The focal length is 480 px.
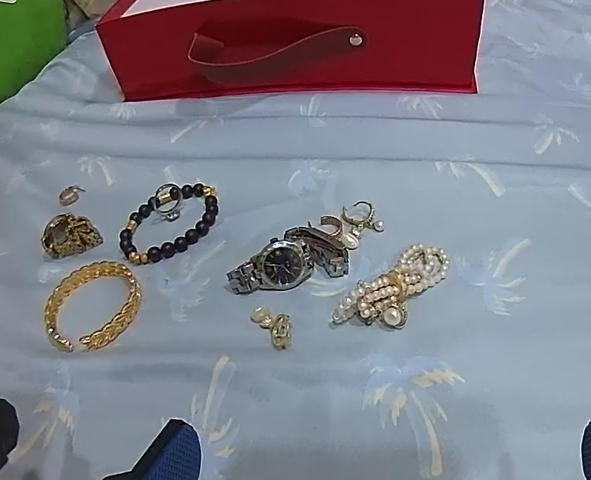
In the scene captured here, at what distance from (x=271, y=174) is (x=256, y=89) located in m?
0.131

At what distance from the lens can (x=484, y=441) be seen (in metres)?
0.165

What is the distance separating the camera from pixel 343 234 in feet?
0.850

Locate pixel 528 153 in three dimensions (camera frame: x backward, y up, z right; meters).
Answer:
(-0.296, 0.063, 0.155)

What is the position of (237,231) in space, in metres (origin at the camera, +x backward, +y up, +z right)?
(-0.273, 0.005, -0.033)

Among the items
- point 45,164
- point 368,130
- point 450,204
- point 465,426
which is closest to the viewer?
point 465,426

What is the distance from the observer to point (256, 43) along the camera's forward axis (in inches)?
14.34

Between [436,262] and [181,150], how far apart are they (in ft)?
0.676

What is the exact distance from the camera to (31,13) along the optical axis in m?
0.539

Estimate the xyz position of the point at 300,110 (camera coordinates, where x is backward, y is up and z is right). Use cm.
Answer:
(-36.5, 10.1, 0.1)

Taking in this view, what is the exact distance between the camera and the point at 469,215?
0.843 ft

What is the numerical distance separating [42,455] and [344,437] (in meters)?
0.144

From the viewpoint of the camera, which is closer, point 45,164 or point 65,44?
point 45,164

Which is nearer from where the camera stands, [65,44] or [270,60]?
[270,60]

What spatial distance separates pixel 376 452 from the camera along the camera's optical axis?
0.170 meters

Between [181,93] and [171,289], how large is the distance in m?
0.235

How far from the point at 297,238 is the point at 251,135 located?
12.4 centimetres

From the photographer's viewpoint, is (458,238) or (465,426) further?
(458,238)

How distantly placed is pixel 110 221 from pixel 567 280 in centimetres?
27.6

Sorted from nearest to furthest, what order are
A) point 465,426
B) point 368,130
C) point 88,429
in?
point 465,426 < point 88,429 < point 368,130

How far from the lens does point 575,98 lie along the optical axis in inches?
13.76

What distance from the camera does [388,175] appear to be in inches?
11.27

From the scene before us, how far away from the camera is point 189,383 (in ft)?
0.677
